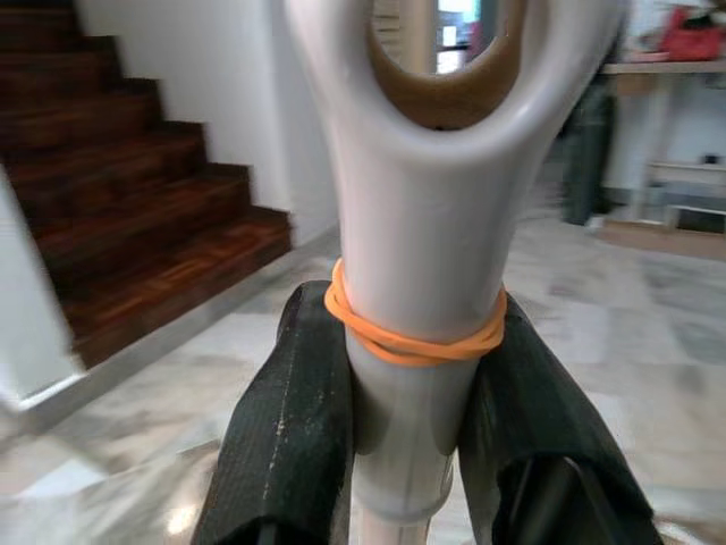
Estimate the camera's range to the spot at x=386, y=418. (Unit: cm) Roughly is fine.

7

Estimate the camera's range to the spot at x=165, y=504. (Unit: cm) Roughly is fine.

95

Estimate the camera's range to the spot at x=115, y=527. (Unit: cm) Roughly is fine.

91

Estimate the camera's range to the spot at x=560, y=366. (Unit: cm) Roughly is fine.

7

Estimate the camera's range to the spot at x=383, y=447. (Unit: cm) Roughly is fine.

8

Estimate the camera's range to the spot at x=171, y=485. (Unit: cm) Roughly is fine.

98

